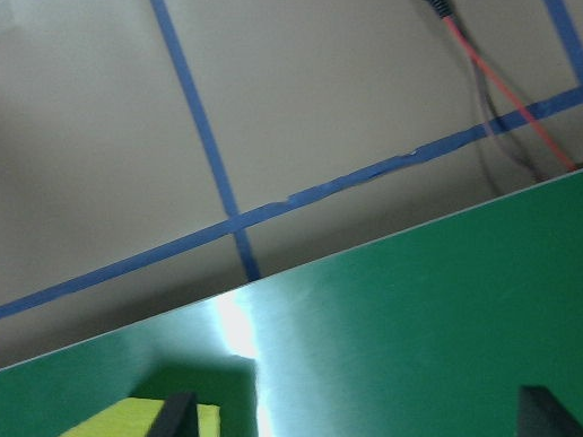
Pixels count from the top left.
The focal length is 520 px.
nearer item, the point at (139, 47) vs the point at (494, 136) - the point at (494, 136)
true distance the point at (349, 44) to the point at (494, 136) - 10.8 centimetres
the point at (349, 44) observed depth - 33.3 centimetres
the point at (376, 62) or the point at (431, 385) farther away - the point at (376, 62)
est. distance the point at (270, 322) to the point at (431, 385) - 8.9 centimetres
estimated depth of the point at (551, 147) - 29.9 centimetres
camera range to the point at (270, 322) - 28.5 centimetres
